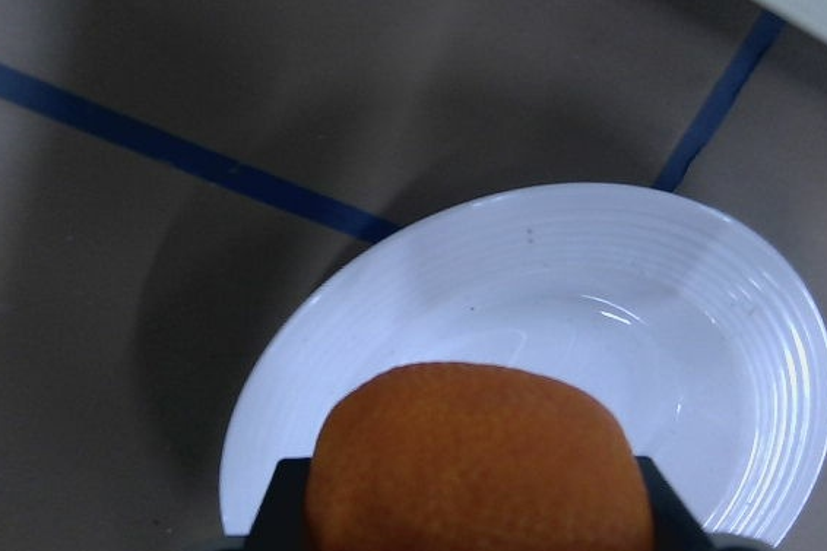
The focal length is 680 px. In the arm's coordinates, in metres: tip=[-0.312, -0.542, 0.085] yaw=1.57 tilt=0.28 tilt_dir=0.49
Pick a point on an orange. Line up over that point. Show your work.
Orange: pixel (479, 480)
Spot straight below the gripper: (413, 339)
Gap right in the picture ≈ -0.001 m
Gap up in the picture ≈ 0.021 m (measured parallel to the ground, though from here the point appears below the landing spot)
Picture right, in the arm's axes = (cos(yaw), sin(yaw)) = (cos(1.57), sin(1.57)) = (0.001, 1.000)
Picture up, in the arm's axes = (-sin(yaw), cos(yaw)) = (-1.000, 0.001)
Move = gap right * picture right + gap up * picture up = -0.001 * (0.001, 1.000) + 0.021 * (-1.000, 0.001) = (-0.021, -0.001) m
New position = tip + move = (-0.312, -0.542) + (-0.021, -0.001) = (-0.333, -0.543) m
Distance to move = sqrt((-0.021)^2 + (-0.001)^2) = 0.021 m
Lined up to begin with (within 0.02 m)? 0.021 >= 0.02, so no
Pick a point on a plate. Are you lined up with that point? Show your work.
Plate: pixel (634, 295)
Spot straight below the gripper: (413, 339)
Gap right in the picture ≈ 0.078 m
Gap up in the picture ≈ 0.009 m
Picture right, in the arm's axes = (cos(yaw), sin(yaw)) = (cos(1.57), sin(1.57)) = (0.001, 1.000)
Picture up, in the arm's axes = (-sin(yaw), cos(yaw)) = (-1.000, 0.001)
Move = gap right * picture right + gap up * picture up = 0.078 * (0.001, 1.000) + 0.009 * (-1.000, 0.001) = (-0.009, 0.078) m
New position = tip + move = (-0.312, -0.542) + (-0.009, 0.078) = (-0.321, -0.464) m
Distance to move = sqrt((-0.009)^2 + 0.078^2) = 0.079 m
Lined up (within 0.02 m)? 0.079 >= 0.02, so no
